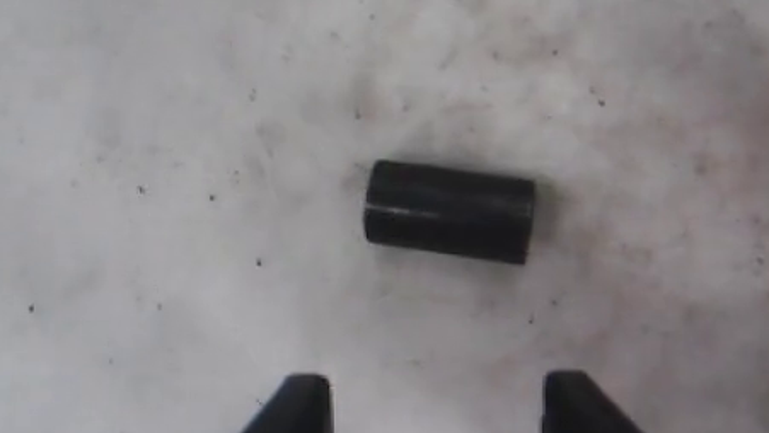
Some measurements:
Prompt: Edge to edge, how wide is the short black sleeve (cm)?
Response: Around 1.7 cm

Prompt: Please report the distance between the lens and the short black sleeve. Measure in cm.
Response: Around 16.4 cm

Prompt: What's the span of the short black sleeve along its longest direction (cm)?
Response: Around 3.3 cm

